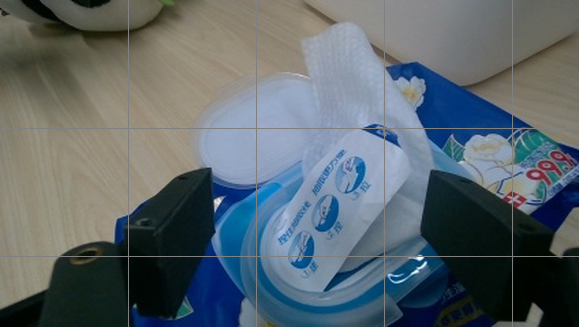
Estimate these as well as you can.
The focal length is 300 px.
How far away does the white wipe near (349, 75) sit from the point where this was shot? ~5.4 inches.
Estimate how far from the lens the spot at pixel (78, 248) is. ~2.5 inches.
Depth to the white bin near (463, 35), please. ~7.5 inches.
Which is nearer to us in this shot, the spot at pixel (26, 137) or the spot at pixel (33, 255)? The spot at pixel (33, 255).
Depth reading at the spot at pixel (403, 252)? ~4.0 inches.
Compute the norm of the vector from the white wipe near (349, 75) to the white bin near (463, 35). ~4.4 inches.
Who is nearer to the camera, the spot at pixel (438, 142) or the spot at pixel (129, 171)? The spot at pixel (438, 142).
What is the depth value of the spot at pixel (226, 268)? ~4.9 inches.
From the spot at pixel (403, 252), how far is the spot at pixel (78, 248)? ~3.7 inches.
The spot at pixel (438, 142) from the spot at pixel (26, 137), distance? ~12.5 inches.
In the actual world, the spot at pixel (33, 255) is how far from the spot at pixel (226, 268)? ~5.6 inches.
